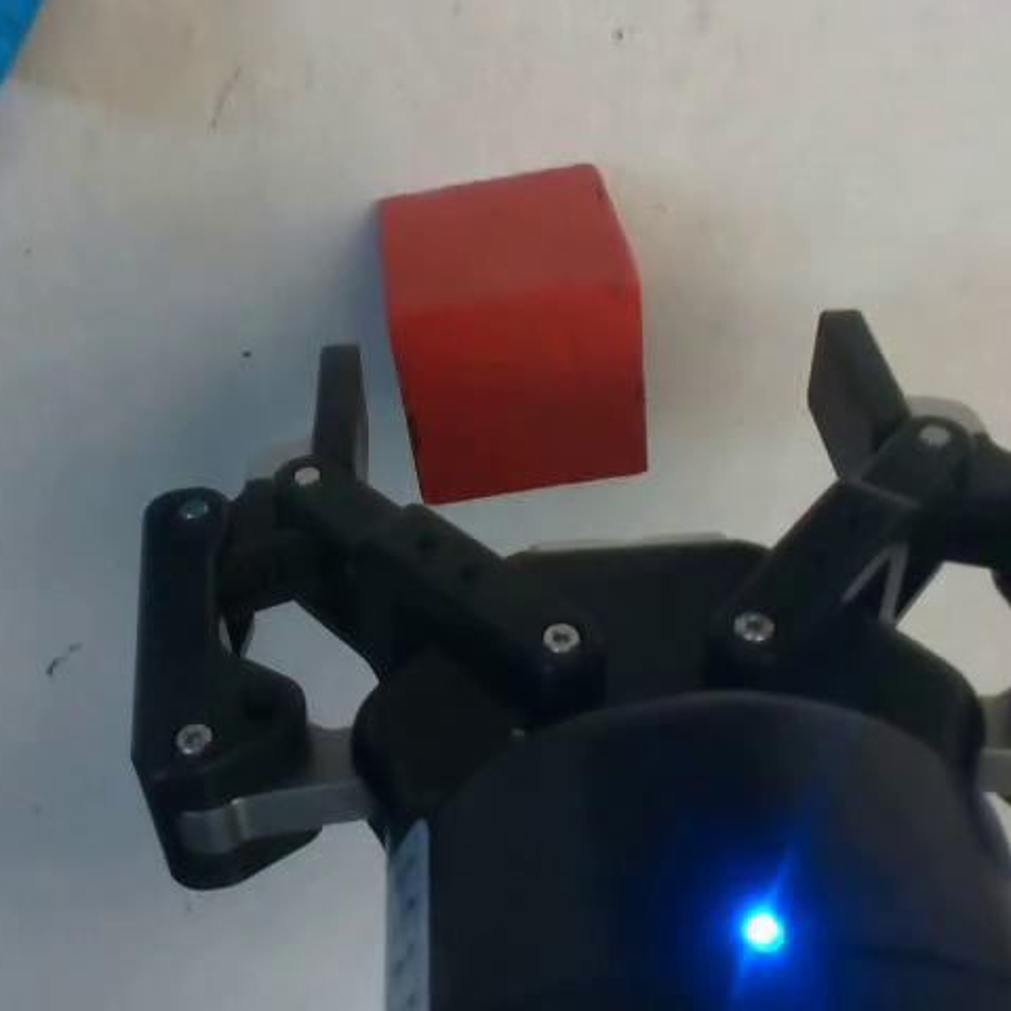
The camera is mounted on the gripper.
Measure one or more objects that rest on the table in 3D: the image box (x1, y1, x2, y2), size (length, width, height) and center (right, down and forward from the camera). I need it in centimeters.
1. red cube: [379, 164, 647, 503], [4.8, 4.7, 5.2], [0.1, -3.9, 27.6] cm

